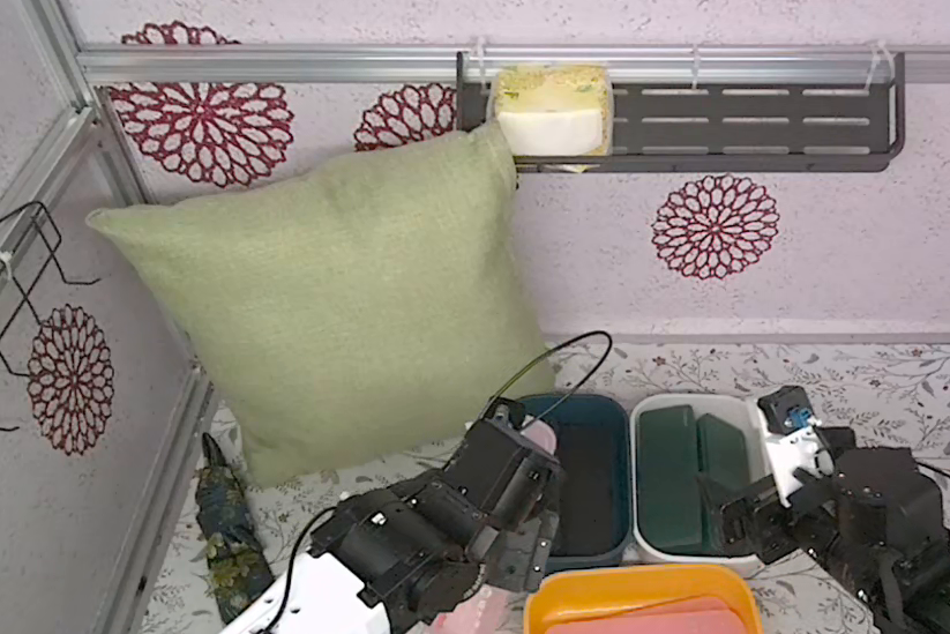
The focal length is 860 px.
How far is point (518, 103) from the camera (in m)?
0.920
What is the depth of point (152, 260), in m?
0.860
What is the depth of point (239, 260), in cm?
85.6
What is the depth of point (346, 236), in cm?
87.5
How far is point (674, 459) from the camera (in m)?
1.035
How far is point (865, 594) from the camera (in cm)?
61.5
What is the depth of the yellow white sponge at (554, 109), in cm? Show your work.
Edges: (496, 109), (611, 109)
Physical span ≈ 12.3 cm
Apparent span = 611 - 496 = 115 px
Depth = focal length × physical span / apparent span = 860 × 12.3 / 115 = 92.0 cm
